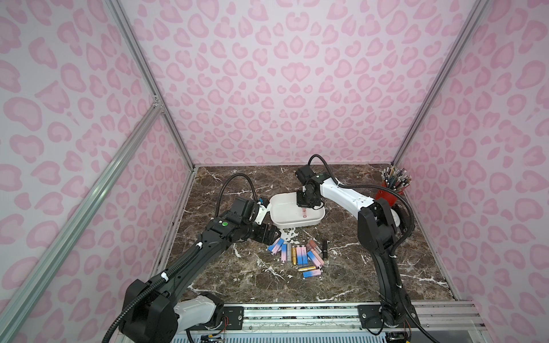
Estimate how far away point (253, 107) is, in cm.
100.5
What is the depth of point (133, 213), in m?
0.83
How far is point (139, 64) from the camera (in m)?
0.82
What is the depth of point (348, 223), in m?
0.99
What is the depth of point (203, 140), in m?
1.15
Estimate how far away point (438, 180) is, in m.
0.96
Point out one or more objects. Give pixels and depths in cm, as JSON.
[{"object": "gold lipstick lying flat", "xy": [309, 267], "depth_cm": 85.3}, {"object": "bundle of pencils", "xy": [397, 180], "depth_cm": 92.3}, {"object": "aluminium base rail", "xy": [332, 320], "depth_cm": 74.9}, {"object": "pink blue lipstick bottom", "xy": [316, 272], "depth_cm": 84.0}, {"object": "pink blue lipstick", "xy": [302, 258], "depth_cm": 87.6}, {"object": "gold glitter lipstick", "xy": [294, 248], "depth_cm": 90.9}]
